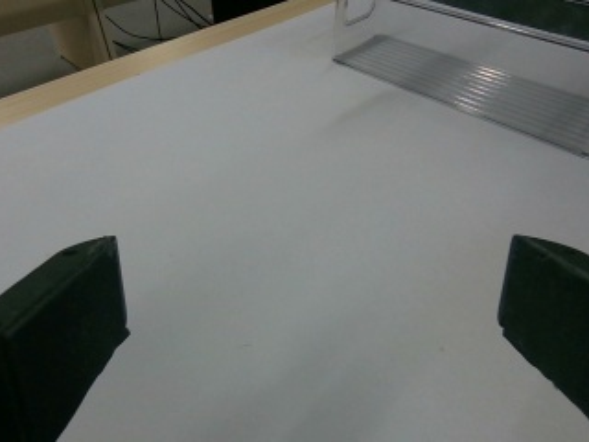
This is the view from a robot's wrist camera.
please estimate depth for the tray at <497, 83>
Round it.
37 cm.

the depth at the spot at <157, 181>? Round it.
28 cm.

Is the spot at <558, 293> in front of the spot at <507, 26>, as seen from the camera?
Yes.

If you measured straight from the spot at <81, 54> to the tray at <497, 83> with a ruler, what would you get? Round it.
186 cm.

